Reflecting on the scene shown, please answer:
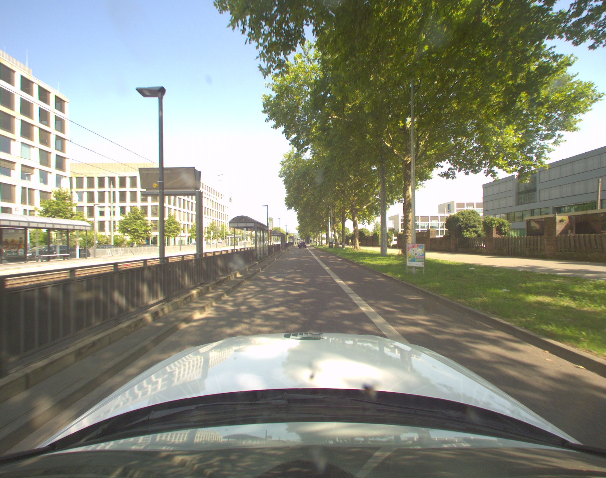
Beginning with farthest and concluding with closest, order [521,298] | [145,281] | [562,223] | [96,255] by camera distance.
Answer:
[96,255] → [562,223] → [521,298] → [145,281]

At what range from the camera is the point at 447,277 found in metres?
8.66

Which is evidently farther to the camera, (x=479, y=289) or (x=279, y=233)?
(x=279, y=233)

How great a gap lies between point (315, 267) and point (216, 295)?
7937 mm

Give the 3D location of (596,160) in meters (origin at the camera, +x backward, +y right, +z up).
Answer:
(-41.35, 49.19, 12.97)

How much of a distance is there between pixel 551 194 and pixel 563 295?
61685 mm

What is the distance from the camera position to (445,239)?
26.0m

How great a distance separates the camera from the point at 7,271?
11.0m

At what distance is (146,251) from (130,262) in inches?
382

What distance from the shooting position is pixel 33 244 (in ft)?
52.3

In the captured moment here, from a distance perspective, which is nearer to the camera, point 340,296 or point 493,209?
point 340,296

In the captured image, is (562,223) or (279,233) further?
(279,233)

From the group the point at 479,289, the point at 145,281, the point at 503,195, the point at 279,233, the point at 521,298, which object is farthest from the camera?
the point at 503,195

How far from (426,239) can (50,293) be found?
32237 millimetres

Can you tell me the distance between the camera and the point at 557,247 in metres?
14.6

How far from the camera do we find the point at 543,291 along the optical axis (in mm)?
6330

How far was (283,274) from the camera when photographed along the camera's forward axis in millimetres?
11578

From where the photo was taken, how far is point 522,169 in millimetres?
15155

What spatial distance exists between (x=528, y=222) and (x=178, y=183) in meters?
22.7

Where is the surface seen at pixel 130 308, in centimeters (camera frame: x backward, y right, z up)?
(-404, -292, -116)

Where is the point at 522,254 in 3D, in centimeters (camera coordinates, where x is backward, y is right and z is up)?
(-1694, 1515, -104)

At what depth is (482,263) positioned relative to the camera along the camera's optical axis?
43.7 feet

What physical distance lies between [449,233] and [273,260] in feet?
60.8
